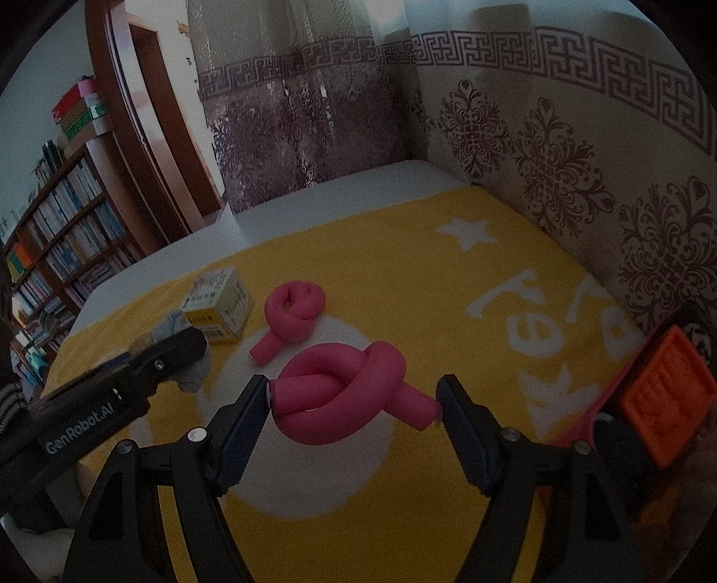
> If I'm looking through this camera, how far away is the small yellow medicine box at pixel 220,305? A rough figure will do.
About 20 centimeters.
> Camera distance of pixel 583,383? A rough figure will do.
Estimated at 13 centimeters.
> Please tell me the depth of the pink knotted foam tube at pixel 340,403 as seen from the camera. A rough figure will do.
Looks like 9 centimeters.
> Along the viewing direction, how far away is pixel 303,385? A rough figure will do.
It's roughly 10 centimeters from the lens.
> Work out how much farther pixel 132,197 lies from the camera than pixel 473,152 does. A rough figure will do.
62 centimeters farther.
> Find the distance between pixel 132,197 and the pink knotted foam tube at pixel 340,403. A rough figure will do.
Roughly 145 centimeters in a straight line.
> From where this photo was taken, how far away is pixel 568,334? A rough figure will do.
Roughly 16 centimeters from the viewpoint.
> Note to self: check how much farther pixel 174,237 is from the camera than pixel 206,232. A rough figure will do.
My estimate is 79 centimeters.
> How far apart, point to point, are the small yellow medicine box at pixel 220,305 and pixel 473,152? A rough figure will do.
roughly 35 centimeters
